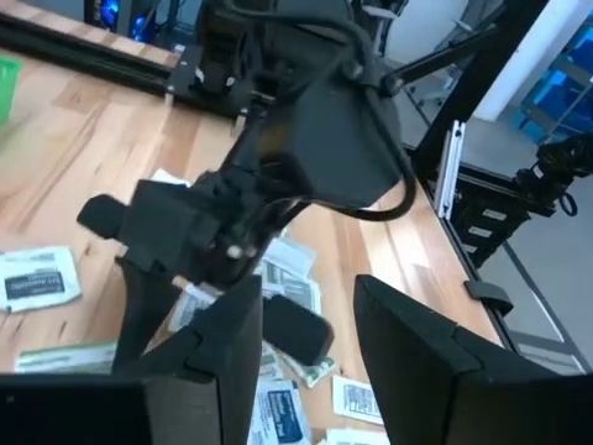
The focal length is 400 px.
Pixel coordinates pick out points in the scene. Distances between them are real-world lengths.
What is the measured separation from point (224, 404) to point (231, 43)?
0.553 m

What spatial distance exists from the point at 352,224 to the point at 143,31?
2.126 m

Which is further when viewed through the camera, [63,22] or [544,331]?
[544,331]

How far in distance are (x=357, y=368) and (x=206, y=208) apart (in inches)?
8.18

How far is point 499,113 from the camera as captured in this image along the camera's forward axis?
4.128 metres

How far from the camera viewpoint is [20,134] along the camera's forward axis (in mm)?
401

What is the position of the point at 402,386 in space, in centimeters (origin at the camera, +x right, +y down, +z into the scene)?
(2.0, 3.1, 7.8)

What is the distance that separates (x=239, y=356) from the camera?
7.1cm

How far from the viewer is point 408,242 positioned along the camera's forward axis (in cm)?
51.5

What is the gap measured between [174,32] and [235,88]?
92.46 inches

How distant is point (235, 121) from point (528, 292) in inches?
82.10

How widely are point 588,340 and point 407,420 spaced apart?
2.416 meters

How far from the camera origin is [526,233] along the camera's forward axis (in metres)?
2.666

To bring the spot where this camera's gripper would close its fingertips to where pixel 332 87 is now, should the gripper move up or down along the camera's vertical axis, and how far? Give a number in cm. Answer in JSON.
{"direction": "up", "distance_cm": 8.2}

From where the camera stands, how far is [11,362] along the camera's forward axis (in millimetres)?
239

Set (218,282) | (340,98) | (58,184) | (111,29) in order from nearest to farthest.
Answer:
(340,98) < (218,282) < (58,184) < (111,29)

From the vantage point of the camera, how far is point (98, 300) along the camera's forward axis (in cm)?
29.3

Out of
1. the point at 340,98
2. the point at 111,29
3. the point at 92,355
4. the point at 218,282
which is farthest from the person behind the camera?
the point at 111,29

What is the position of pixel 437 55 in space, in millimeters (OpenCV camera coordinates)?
(195, -232, 564)

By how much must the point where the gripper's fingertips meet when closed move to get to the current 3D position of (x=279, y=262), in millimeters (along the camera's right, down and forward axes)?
(-21, 19, 284)

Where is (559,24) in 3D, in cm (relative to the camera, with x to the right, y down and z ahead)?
(222.8, -168.8, 351.6)

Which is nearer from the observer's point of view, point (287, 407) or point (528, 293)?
point (287, 407)

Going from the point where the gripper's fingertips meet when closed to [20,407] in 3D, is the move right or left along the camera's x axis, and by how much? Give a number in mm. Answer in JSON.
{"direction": "left", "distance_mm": 28}

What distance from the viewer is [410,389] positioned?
0.074 meters

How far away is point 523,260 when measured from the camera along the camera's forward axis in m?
2.369

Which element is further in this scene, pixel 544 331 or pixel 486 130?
pixel 486 130

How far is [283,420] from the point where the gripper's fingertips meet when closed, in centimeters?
20.6
